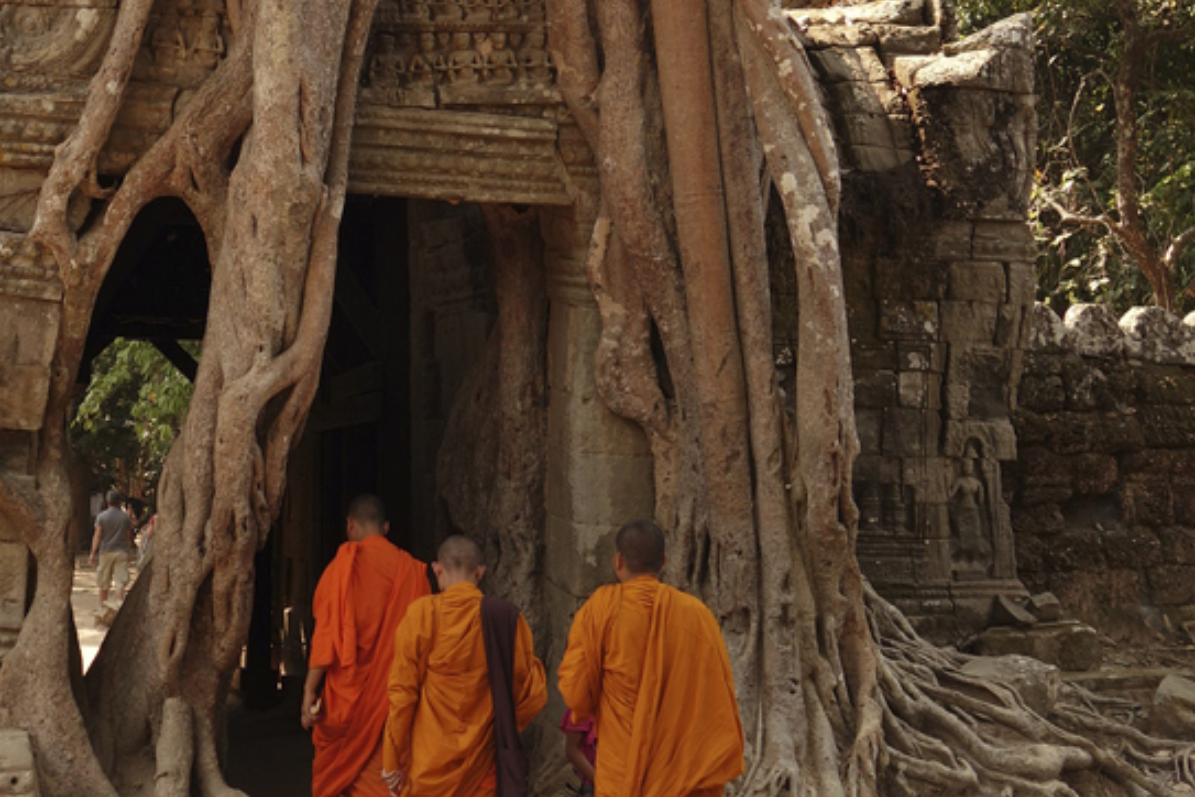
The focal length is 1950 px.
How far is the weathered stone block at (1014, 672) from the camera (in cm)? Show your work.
Edges: (973, 641), (1061, 690)
Real size ≈ 31.8 cm
Apparent size = √((1061 − 973)² + (690 − 641)²) = 101 px
Distance = focal length × real size / apparent size = 1950 × 31.8 / 101 = 614.0 cm
